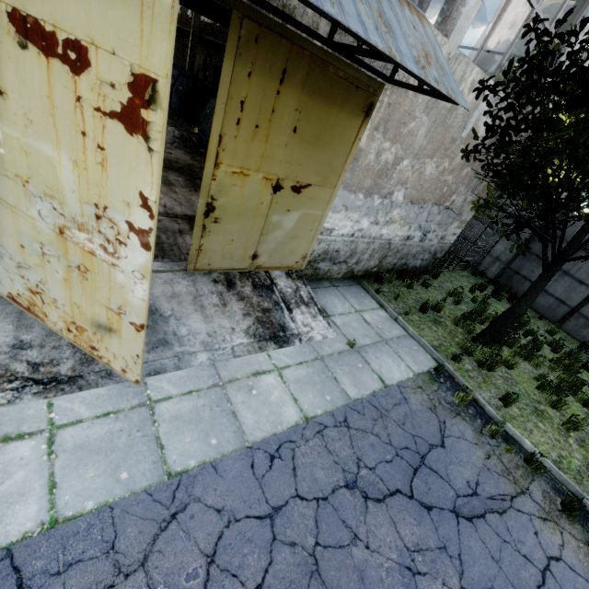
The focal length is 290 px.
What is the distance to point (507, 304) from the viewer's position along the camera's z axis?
11.9 metres

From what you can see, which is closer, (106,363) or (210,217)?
(106,363)

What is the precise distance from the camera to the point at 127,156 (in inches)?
84.9

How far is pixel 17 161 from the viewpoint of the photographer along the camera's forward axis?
262 cm

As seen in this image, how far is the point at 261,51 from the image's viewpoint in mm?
3908

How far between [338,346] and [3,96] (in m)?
5.62

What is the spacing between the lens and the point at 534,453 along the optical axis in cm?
524

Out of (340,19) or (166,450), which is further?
(166,450)

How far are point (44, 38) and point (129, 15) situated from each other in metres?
0.78

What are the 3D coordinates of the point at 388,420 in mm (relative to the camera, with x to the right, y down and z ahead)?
(1614, 2149, 5039)

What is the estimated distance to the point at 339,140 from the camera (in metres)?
5.40

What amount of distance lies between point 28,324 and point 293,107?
4.86 metres

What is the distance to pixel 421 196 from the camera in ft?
25.8

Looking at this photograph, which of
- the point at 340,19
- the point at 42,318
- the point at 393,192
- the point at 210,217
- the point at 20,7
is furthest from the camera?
the point at 393,192

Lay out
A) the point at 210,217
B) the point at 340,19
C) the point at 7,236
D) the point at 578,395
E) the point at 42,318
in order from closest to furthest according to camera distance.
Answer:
1. the point at 340,19
2. the point at 7,236
3. the point at 42,318
4. the point at 210,217
5. the point at 578,395

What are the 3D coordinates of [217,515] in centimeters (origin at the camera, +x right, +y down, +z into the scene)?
(-83, 239, 317)

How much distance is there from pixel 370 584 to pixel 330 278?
6163mm

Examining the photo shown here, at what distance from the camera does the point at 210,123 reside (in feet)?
40.0

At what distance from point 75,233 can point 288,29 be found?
372 centimetres

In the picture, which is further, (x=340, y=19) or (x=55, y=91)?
(x=340, y=19)

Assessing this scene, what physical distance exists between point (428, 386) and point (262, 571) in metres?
4.50

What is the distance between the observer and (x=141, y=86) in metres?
1.89

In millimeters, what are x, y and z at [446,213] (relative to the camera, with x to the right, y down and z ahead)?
(4679, -2502, 9047)
